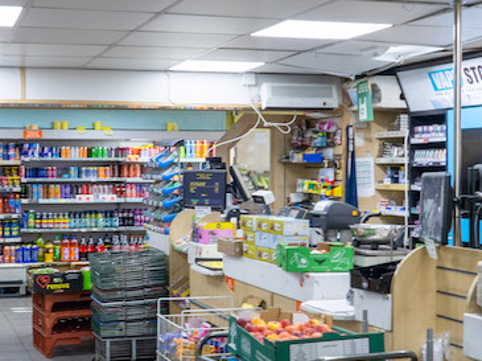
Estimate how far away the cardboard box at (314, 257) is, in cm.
431.0
